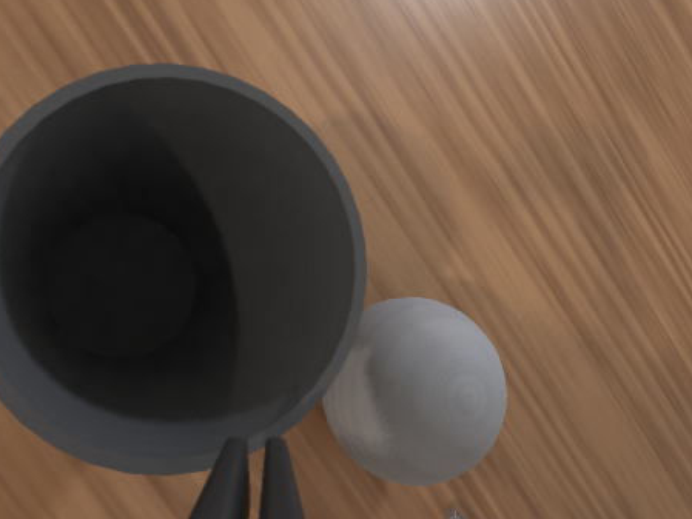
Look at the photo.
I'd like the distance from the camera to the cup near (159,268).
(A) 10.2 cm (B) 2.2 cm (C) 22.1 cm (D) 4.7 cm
C
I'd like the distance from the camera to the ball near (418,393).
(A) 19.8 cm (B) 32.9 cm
A
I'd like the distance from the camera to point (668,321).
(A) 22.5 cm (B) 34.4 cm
B
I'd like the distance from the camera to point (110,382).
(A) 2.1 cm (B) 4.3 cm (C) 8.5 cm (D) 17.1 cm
D
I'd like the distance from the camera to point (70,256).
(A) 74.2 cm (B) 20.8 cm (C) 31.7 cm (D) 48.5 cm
B
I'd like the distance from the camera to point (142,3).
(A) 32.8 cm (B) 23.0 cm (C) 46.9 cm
B
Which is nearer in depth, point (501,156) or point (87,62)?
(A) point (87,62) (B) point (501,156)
A
